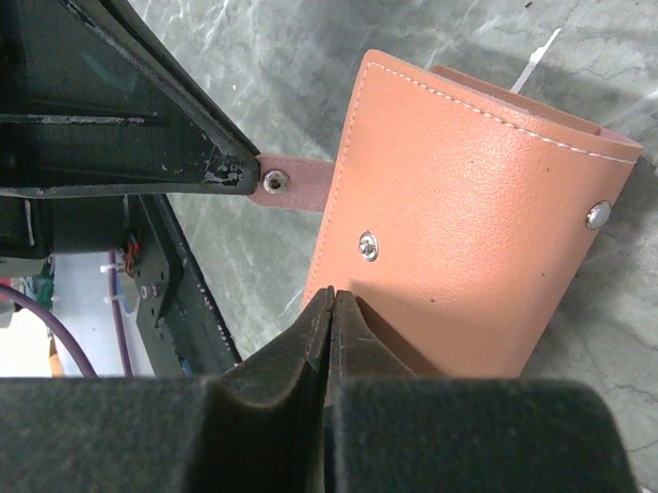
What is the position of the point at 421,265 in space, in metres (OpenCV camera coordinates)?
(0.025, 0.005, 0.123)

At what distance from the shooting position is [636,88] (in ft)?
0.332

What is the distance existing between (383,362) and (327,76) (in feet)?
0.455

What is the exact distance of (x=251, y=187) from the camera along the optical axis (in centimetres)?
16.6

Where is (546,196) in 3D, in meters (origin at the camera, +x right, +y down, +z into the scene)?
(0.046, -0.011, 0.095)

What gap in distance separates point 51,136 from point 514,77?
13.9 centimetres

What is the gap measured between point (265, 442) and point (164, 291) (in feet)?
1.015

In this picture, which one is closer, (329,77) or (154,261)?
(329,77)

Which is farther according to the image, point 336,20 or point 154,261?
point 154,261

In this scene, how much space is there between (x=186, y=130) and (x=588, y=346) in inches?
5.33

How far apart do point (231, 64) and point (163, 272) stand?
157 mm

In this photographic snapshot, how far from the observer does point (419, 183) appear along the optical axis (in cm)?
12.0

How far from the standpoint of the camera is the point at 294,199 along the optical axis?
169 mm

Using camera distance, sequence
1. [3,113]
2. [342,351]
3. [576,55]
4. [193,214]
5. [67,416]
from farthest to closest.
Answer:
[193,214] > [3,113] > [576,55] > [342,351] > [67,416]

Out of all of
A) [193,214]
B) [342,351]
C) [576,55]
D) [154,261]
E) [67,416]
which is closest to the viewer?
[67,416]

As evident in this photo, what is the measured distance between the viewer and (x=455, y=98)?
0.108 meters

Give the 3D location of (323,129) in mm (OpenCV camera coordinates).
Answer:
(-2, -49, 194)

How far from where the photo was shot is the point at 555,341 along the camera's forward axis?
0.398 ft

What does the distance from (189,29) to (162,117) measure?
0.589ft

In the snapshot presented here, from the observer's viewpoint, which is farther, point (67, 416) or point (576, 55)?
point (576, 55)

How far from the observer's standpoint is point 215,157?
0.159 m

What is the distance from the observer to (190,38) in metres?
0.296

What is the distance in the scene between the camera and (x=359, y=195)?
14.0 centimetres
